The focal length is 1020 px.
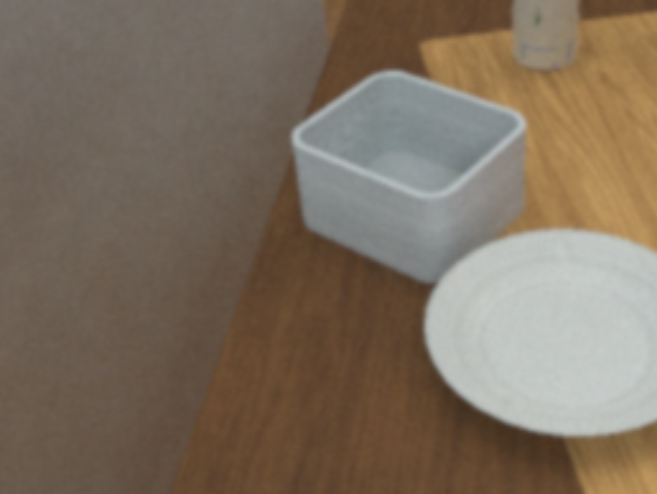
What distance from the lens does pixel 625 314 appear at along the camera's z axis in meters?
0.594

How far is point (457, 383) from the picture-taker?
545 mm

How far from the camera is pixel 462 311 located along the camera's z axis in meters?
0.598

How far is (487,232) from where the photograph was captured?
653 mm

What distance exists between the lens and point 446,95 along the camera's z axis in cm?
68.7

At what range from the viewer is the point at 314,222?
26.99 inches
